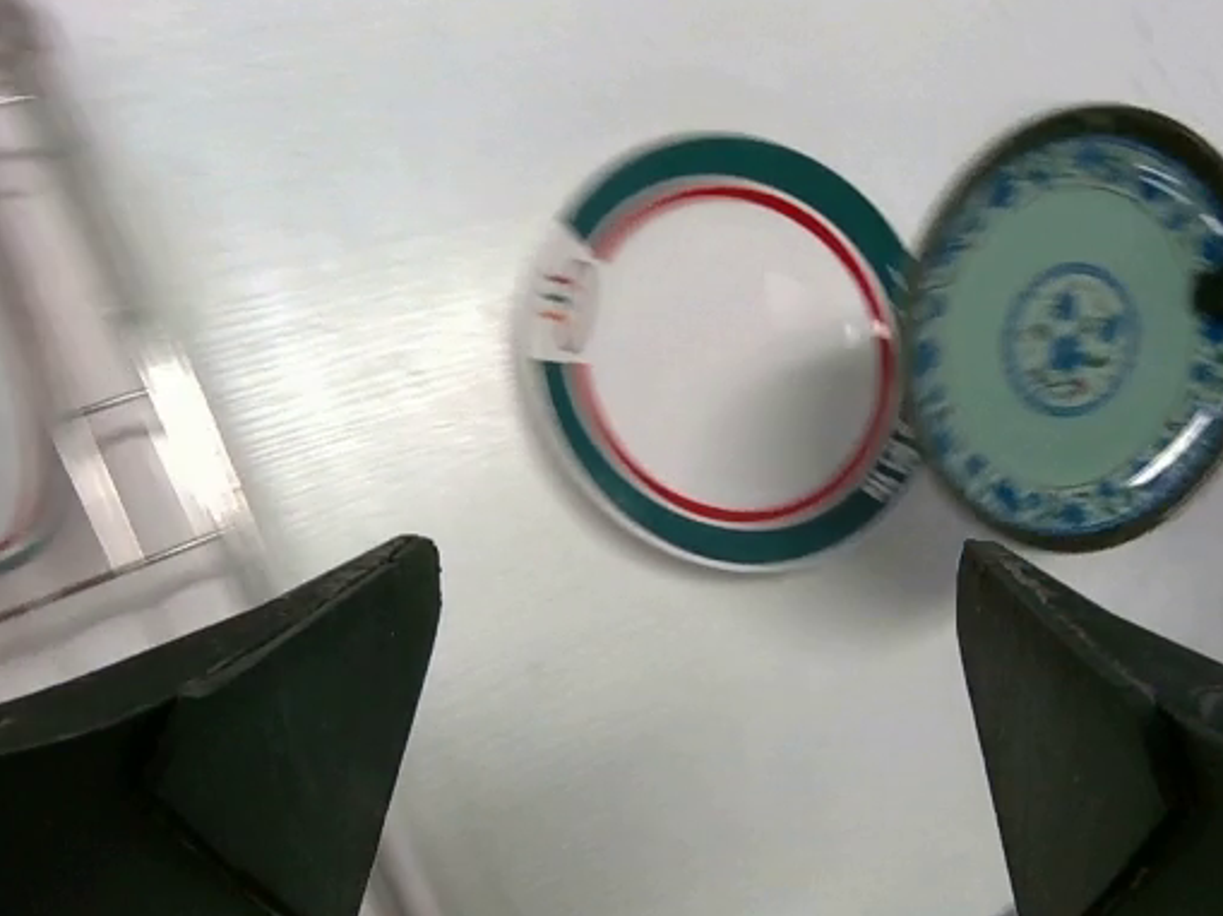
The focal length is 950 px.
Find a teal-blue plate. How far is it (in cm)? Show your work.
Pixel: (1077, 397)
Opposite edges: (1087, 109), (1087, 549)
Apparent size = 549 - 109 = 440 px
Real size ≈ 14.8 cm
Distance = focal length * real size / apparent size = 950 * 14.8 / 440 = 32.0 cm
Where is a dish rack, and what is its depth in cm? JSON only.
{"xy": [128, 551], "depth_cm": 33.5}
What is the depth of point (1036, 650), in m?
0.110
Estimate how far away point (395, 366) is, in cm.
38.4
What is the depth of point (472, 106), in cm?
40.8
